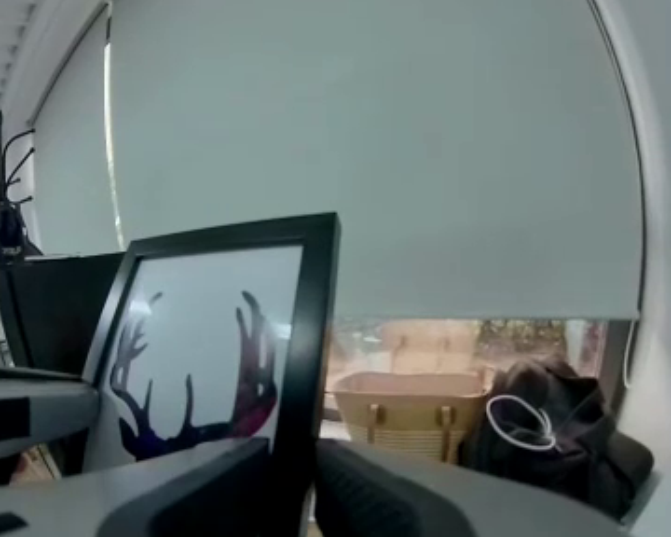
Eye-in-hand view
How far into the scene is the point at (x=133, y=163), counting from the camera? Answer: 94.5 cm
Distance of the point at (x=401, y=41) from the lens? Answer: 55.6 cm
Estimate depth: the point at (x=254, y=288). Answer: 13.2 cm
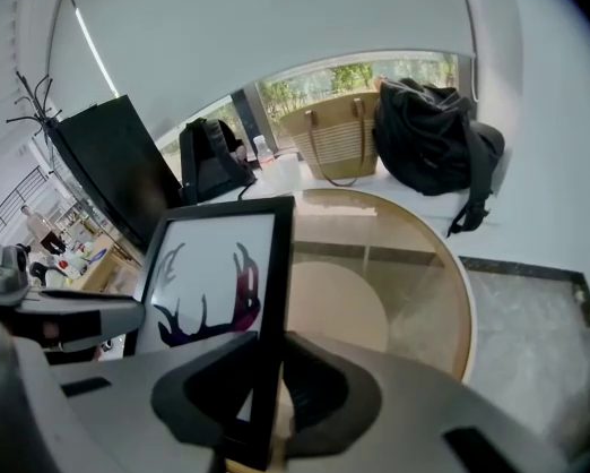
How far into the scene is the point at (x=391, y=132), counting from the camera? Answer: 36.4 cm
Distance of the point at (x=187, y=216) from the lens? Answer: 14.6 cm
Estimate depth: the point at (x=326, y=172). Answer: 58.7 cm
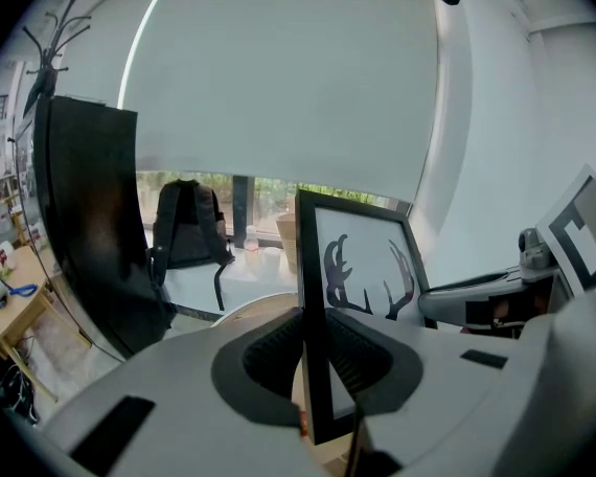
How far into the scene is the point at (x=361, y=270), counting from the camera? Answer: 13.4 cm
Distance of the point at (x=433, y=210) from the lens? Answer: 59.7 cm
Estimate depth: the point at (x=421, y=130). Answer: 53.5 cm
